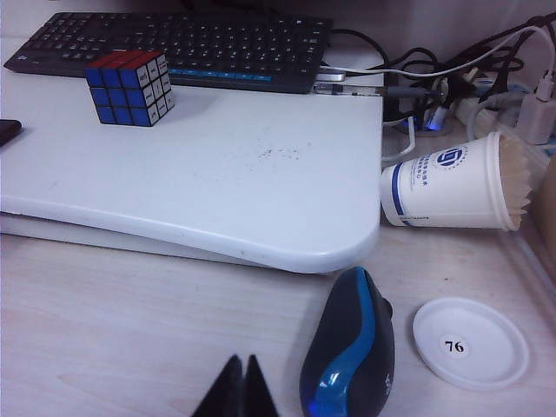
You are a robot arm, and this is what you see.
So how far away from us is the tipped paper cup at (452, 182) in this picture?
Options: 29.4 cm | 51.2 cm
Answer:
29.4 cm
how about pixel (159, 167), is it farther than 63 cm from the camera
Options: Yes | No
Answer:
No
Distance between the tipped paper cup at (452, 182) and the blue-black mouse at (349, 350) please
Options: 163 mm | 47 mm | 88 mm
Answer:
163 mm
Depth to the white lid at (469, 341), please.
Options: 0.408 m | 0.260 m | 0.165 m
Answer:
0.260 m
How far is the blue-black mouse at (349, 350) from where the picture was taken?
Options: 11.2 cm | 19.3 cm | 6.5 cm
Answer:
19.3 cm
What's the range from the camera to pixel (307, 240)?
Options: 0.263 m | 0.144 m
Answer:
0.263 m
